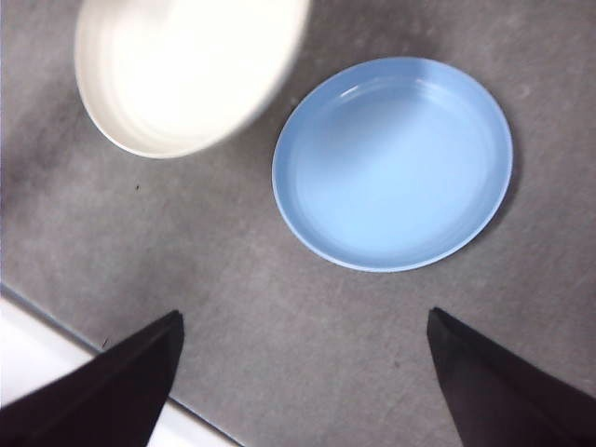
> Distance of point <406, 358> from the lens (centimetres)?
32 centimeters
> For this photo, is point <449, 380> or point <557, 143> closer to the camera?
point <449, 380>
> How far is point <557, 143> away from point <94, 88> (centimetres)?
39 centimeters
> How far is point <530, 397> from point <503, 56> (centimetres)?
39 centimeters
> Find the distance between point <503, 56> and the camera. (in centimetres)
39 centimeters
